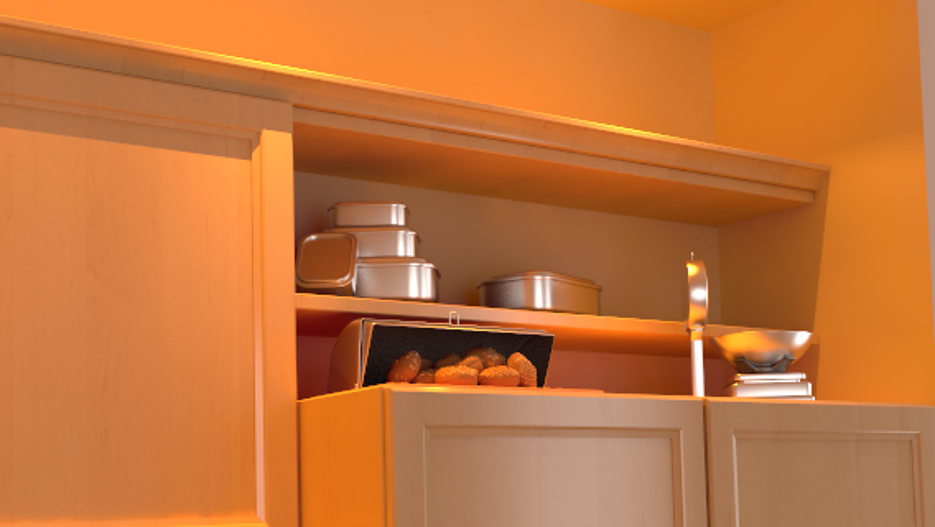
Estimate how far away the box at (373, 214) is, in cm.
258.4
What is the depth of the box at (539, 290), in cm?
280.0
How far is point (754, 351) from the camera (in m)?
2.685
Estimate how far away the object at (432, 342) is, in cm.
236.6
